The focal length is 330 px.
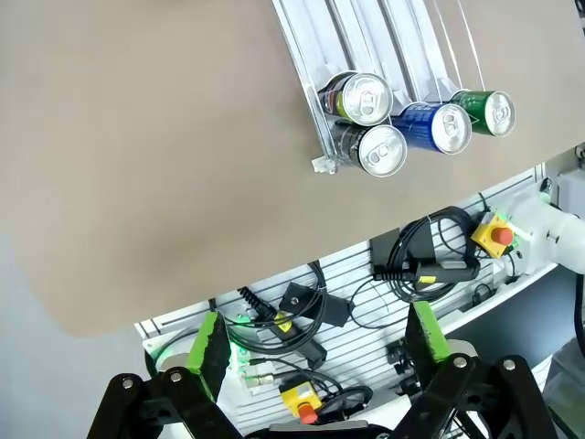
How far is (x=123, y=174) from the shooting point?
397 millimetres

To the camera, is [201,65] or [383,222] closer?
[201,65]

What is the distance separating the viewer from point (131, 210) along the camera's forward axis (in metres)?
0.413

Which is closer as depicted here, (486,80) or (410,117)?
(410,117)

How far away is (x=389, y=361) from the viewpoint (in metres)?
0.744

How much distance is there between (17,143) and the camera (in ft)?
1.147

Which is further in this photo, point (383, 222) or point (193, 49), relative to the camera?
point (383, 222)

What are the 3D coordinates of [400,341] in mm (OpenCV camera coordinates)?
(264, 287, 741)

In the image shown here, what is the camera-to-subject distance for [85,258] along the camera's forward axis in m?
0.421

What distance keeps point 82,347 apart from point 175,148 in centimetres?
163.5

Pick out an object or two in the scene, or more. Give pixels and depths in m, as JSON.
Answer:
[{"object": "red-button box", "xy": [494, 234], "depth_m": 0.612}]

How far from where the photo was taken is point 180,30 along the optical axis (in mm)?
351

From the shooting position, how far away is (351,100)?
293 mm

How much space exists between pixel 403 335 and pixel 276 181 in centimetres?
53.8

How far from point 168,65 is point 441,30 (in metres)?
0.387

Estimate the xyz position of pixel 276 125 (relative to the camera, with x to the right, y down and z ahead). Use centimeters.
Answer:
(-2.0, -12.5, 41.1)

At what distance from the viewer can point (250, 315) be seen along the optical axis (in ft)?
2.125

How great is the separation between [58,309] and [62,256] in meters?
0.103
